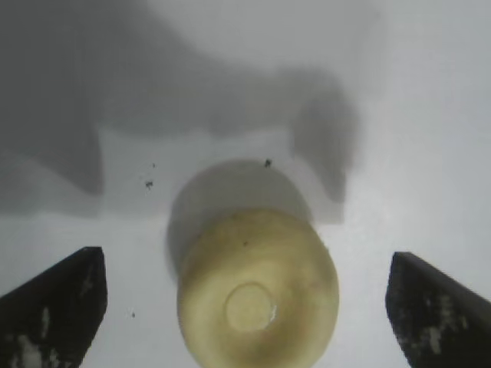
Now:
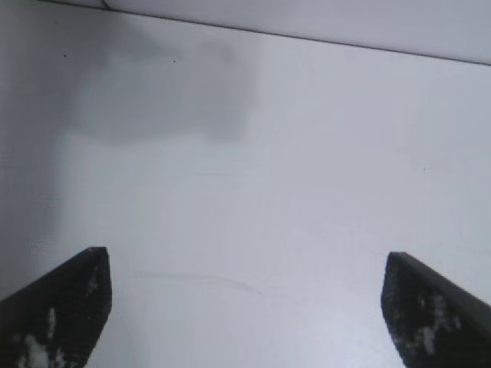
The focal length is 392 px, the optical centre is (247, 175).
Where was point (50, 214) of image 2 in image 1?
out of view
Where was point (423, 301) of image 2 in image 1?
on the gripper
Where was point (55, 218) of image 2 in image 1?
out of view
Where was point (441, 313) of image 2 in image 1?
on the gripper
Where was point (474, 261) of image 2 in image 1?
out of view
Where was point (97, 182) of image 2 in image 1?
out of view
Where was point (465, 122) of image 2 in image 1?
out of view
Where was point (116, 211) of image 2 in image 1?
out of view
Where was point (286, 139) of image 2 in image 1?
out of view
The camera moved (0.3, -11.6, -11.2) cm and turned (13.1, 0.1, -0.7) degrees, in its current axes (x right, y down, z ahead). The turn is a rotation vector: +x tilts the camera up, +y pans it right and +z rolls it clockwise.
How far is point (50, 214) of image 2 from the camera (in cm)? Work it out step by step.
In image 1: out of view, so can't triangulate
Depth: about 26.3 cm
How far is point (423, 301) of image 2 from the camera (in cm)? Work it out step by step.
In image 1: it moves with the camera, so can't triangulate
Depth: about 9.9 cm
